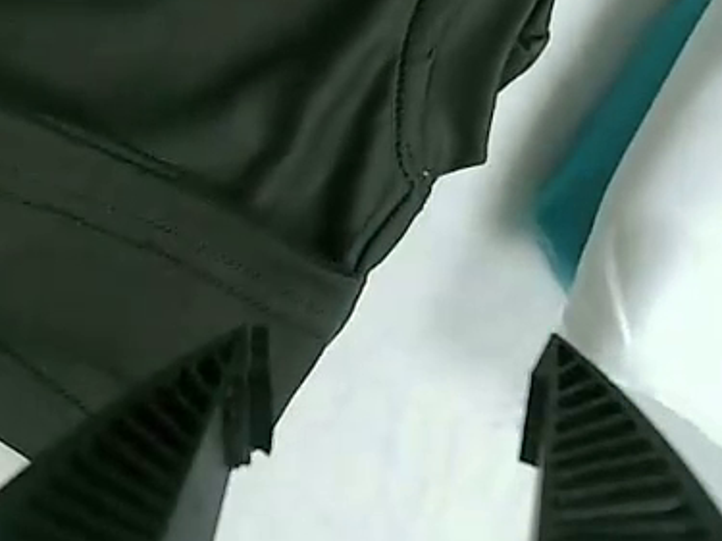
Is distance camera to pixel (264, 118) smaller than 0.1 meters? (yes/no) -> No
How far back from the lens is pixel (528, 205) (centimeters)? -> Roughly 25.0 centimeters
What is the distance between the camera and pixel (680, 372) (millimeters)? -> Roughly 216 millimeters
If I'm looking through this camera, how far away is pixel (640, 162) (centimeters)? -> Roughly 21.6 centimeters
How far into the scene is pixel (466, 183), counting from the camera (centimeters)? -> Roughly 24.6 centimeters
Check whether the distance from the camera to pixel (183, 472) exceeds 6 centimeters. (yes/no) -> Yes
